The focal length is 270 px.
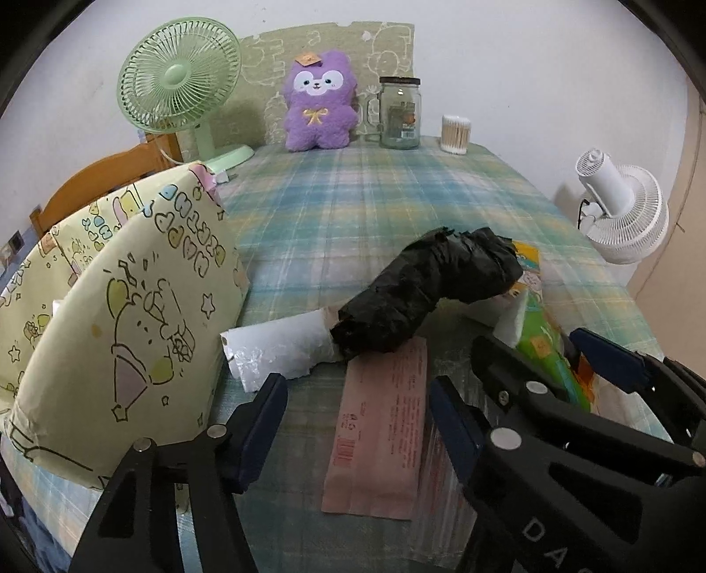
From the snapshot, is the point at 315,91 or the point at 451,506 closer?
the point at 451,506

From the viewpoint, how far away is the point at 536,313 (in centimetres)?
10.3

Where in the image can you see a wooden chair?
(106, 176)

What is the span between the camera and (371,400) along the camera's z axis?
0.120 meters

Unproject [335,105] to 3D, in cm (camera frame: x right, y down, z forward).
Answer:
(-3.6, -36.0, 38.1)

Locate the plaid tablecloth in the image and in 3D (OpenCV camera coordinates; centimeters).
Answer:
[374, 199], at (2.0, -11.7, 27.4)

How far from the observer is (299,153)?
0.427 m

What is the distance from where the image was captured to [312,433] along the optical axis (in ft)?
0.384

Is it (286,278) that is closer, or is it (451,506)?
(451,506)

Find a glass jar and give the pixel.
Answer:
[399,113]

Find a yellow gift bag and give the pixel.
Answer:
(119,318)

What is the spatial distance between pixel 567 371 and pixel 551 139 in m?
0.709

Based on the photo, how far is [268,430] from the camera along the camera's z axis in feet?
0.263

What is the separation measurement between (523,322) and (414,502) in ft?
0.295

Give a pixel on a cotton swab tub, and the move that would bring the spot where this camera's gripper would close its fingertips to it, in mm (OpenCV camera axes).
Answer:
(454,135), offset (178, -348, 265)

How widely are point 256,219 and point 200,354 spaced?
0.187 metres

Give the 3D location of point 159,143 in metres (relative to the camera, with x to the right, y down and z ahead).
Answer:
(-0.465, -0.392, 0.427)

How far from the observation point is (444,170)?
0.342 metres

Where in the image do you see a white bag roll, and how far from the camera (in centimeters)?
(273, 348), 13.1 centimeters

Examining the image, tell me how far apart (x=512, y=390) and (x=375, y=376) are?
68 millimetres

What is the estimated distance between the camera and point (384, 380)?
0.125 metres

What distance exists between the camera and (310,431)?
0.118 meters
